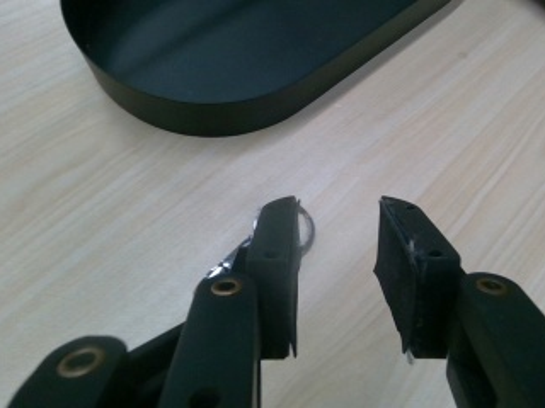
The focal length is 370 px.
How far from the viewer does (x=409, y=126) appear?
8.26 inches

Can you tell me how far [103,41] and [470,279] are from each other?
0.232 m

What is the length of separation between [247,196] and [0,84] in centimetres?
14.8

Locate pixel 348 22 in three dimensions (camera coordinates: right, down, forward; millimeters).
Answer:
(50, -119, 238)

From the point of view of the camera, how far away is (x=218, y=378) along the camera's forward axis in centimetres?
5.0

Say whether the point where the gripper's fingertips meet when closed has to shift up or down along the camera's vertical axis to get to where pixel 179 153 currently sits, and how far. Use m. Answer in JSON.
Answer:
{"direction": "up", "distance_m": 0.034}

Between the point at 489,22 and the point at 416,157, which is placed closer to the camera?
the point at 416,157

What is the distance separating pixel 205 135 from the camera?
200mm

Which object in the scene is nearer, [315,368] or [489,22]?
[315,368]

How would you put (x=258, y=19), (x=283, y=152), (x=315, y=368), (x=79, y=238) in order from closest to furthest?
(x=315, y=368) → (x=79, y=238) → (x=283, y=152) → (x=258, y=19)

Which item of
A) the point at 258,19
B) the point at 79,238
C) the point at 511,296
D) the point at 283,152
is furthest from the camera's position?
the point at 258,19

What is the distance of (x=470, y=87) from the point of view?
223 mm

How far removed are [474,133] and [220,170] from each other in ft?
0.489

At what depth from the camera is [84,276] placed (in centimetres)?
17.3

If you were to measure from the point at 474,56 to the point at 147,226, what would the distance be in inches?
8.92

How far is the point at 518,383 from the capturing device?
0.155 ft

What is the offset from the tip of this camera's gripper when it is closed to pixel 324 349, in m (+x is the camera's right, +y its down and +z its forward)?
(0.004, 0.057, 0.050)

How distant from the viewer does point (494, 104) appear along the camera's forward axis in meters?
0.218

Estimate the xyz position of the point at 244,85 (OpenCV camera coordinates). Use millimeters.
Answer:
(-16, -69, 216)

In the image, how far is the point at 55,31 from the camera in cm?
22.6

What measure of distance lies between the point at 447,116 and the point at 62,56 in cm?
22.6

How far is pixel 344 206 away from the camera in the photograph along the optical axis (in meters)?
0.189

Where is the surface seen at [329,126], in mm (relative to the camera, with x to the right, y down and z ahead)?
(33, -44, 208)

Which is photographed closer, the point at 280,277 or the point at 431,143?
the point at 280,277

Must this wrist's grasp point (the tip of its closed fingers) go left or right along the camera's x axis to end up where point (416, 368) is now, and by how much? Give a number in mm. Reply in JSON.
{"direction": "right", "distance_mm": 45}

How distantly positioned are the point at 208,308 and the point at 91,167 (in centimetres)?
15.6

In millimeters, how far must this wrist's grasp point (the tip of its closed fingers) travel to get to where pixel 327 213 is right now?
76
